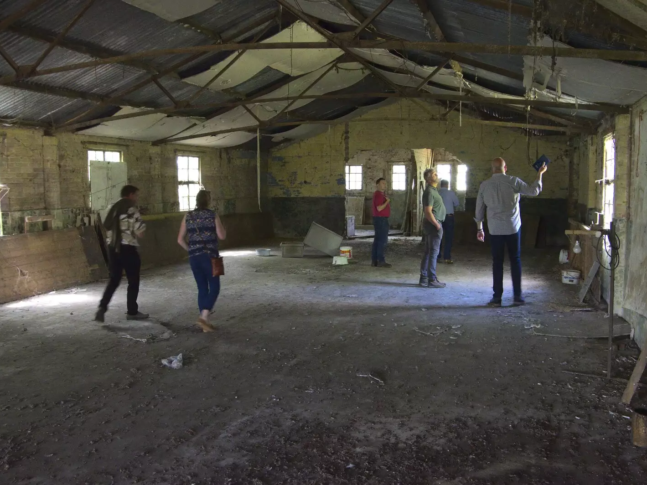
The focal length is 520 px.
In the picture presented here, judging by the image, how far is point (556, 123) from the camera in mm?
10758

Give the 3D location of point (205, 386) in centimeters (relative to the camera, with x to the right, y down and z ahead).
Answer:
(-95, 116, 416)

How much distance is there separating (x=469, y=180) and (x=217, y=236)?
9.66m

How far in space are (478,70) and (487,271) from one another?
3.79m

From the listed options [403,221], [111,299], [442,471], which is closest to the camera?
[442,471]

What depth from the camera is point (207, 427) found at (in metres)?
3.45

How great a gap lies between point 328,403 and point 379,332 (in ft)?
6.06

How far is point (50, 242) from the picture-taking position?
8373 millimetres

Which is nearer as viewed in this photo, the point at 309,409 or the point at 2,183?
the point at 309,409

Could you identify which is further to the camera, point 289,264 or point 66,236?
point 289,264

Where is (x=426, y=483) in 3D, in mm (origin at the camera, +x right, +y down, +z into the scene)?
(552, 1291, 2764)

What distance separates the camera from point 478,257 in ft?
36.6

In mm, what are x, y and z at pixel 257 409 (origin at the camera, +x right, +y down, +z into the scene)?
(-476, 1203, 3716)

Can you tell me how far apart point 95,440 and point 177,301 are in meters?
3.96

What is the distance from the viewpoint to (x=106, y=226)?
19.5 feet

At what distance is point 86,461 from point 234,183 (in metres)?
11.8

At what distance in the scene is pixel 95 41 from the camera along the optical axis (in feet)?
21.0

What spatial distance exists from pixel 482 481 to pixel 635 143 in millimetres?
4264

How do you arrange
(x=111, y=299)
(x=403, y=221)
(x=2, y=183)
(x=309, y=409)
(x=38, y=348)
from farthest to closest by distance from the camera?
1. (x=403, y=221)
2. (x=2, y=183)
3. (x=111, y=299)
4. (x=38, y=348)
5. (x=309, y=409)

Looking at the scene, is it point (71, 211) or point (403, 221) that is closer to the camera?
point (71, 211)

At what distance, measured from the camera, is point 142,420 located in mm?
3578

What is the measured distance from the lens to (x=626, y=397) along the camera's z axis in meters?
3.68

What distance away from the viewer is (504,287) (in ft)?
25.8
